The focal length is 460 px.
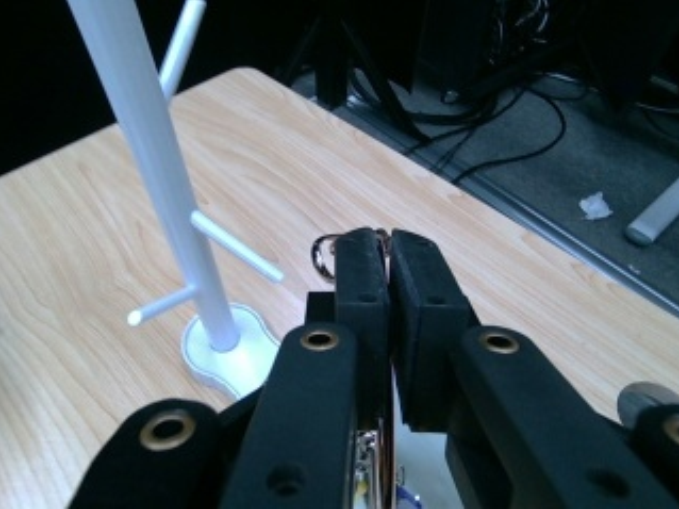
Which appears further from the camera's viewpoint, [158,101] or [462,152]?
[462,152]

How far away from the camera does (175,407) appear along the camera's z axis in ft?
0.202

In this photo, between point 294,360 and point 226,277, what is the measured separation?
1.039 feet

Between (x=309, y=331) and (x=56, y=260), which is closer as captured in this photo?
(x=309, y=331)

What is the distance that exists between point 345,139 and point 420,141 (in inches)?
43.78

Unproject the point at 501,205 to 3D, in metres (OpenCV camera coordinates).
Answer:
(0.474, -0.144, 1.350)

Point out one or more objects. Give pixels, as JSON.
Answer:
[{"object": "small metal key ring", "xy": [318, 252]}]

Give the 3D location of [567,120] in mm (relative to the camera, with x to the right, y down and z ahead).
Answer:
(791, -466, 1591)

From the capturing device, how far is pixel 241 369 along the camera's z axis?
307mm

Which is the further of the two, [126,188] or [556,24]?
[556,24]

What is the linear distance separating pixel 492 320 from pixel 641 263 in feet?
3.620

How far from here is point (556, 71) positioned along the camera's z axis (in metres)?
1.778

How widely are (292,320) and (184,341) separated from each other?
78mm

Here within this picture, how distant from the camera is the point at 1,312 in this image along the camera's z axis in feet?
1.171

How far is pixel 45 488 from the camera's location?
27.6cm

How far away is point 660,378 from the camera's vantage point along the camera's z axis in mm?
310

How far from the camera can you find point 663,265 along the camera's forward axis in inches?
47.28

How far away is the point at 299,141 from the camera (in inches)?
18.94
